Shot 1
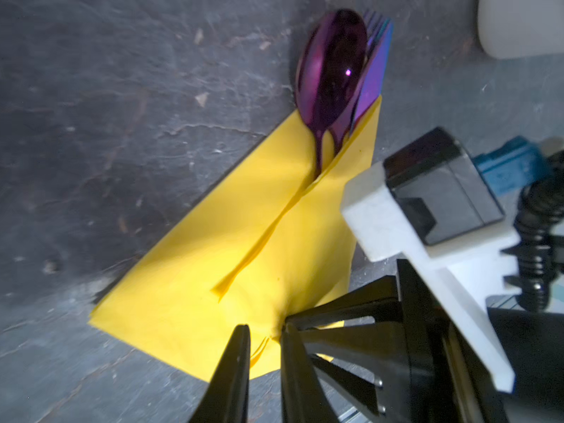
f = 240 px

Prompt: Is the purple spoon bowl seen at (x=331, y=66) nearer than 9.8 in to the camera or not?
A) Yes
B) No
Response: A

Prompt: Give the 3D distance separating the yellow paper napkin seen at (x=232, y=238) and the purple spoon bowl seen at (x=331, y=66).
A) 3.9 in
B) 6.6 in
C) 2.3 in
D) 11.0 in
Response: A

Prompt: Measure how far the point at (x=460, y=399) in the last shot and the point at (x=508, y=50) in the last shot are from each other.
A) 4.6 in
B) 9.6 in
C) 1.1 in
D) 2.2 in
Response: B

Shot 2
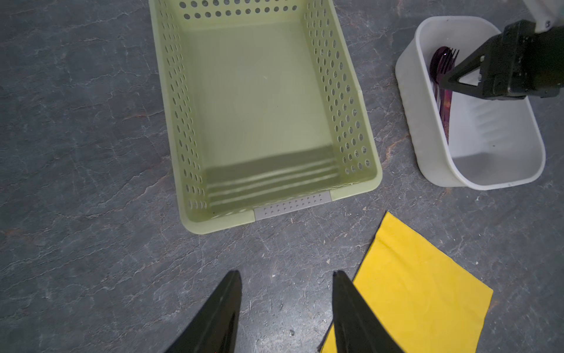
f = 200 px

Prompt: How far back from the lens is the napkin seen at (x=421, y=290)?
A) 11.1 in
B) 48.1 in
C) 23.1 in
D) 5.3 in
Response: A

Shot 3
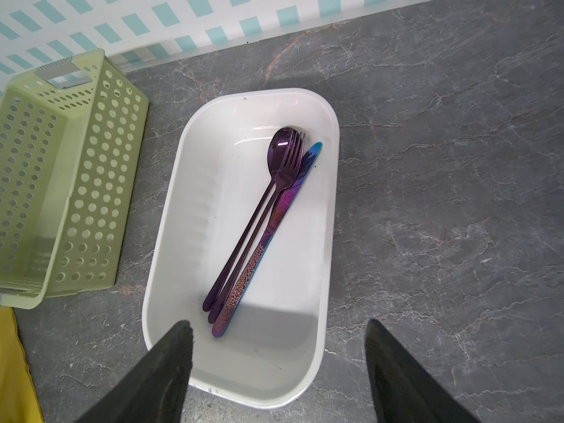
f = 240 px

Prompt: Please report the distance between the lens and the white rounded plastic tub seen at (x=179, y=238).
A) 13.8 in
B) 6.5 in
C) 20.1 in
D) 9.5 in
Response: D

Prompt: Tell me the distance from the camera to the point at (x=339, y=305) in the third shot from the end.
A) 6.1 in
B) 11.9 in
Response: A

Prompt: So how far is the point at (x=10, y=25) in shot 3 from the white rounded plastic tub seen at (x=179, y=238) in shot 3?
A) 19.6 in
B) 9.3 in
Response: A

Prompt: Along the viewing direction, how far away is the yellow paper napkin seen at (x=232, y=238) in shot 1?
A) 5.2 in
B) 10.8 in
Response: A

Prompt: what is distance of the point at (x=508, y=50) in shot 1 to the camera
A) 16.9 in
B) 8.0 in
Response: B

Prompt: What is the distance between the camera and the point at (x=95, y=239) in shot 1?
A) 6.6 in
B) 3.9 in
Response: B

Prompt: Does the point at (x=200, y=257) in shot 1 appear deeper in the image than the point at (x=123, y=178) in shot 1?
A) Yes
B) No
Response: A

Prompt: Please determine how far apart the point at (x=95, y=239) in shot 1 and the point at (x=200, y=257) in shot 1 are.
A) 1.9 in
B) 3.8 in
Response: A

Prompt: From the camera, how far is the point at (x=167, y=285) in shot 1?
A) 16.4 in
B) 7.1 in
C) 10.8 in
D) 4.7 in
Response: D

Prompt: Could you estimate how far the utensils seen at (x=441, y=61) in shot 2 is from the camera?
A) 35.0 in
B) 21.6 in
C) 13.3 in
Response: C

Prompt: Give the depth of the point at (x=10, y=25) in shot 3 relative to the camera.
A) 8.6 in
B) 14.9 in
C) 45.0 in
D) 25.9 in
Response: B

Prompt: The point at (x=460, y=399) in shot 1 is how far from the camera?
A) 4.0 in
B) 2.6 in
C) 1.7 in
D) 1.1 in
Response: A

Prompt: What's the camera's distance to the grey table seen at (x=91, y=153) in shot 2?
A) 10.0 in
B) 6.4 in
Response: A

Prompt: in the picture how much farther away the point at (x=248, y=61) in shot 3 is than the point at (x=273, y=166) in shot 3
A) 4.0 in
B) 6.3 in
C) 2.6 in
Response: C

